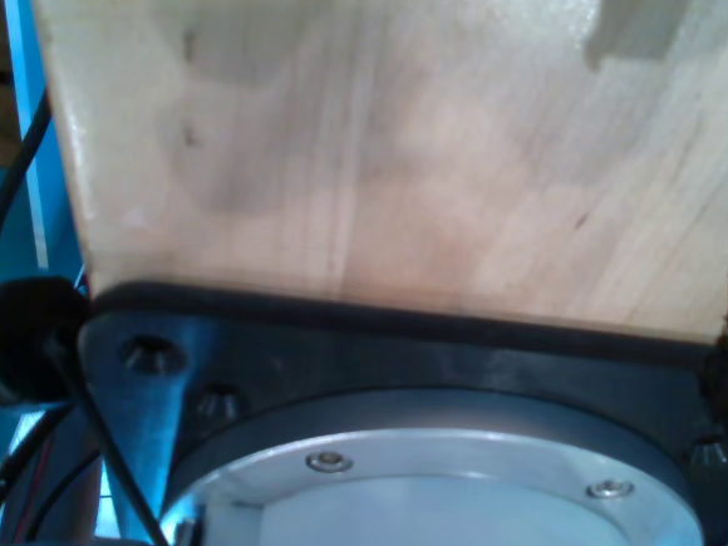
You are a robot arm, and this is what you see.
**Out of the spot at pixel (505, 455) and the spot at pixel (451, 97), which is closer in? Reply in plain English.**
I'd say the spot at pixel (451, 97).

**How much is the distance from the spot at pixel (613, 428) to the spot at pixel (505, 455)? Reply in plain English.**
Best guess: 0.021 metres.

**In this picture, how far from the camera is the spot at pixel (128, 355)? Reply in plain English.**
I'd estimate 0.138 metres.

